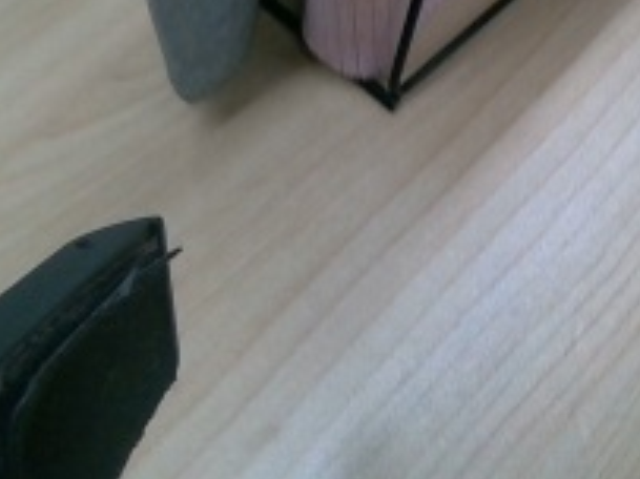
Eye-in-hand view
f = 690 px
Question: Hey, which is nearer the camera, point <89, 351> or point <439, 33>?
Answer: Point <89, 351>

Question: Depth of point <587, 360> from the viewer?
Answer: 6.7 inches

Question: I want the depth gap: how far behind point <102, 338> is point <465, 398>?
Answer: 3.8 inches

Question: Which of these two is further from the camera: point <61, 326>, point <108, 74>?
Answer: Point <108, 74>

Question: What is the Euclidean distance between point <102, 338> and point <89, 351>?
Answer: 0.1 inches

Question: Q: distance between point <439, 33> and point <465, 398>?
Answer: 4.4 inches

